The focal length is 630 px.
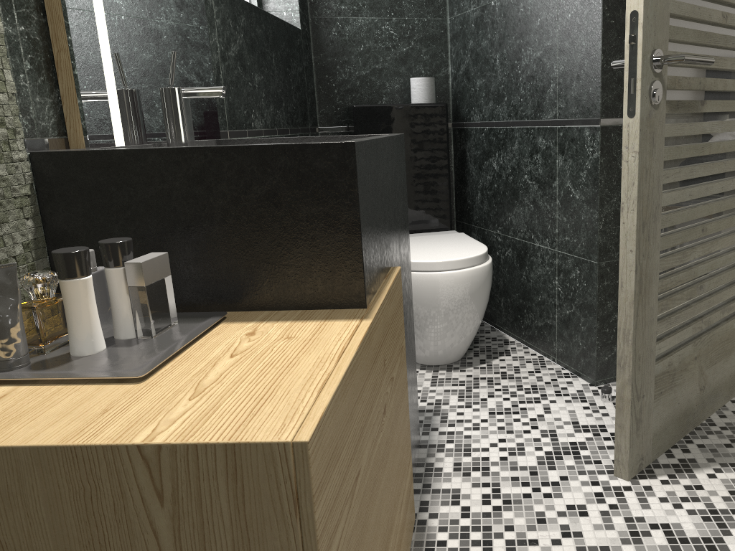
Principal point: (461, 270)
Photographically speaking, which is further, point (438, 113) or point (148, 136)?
point (438, 113)

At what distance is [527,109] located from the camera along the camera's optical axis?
9.15 feet

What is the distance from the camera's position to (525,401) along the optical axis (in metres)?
2.48

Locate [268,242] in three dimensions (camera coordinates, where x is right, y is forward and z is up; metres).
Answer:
(-0.37, 1.21, 0.05)

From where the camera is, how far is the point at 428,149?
3275 mm

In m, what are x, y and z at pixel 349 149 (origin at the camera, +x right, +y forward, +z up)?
(-0.21, 1.16, 0.22)

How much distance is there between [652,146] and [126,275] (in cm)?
133

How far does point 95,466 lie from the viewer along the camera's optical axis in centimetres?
74

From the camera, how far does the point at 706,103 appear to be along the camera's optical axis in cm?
192

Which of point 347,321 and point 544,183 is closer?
point 347,321

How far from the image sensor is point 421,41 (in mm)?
3381

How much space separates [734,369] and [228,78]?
2.13m

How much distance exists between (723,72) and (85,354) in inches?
76.2

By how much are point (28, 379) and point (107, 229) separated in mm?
373

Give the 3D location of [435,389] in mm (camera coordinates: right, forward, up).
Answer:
(-110, 2607, -495)

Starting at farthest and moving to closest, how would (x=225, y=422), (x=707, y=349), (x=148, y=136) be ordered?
(x=707, y=349) → (x=148, y=136) → (x=225, y=422)

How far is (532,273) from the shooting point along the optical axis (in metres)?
2.93

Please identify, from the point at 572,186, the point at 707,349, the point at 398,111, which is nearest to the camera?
the point at 707,349

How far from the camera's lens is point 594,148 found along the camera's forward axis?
2.39 meters

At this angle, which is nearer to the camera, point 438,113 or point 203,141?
point 203,141

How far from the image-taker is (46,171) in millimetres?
1188

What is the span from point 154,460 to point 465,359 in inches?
88.0

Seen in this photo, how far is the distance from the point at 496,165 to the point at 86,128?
2073 mm
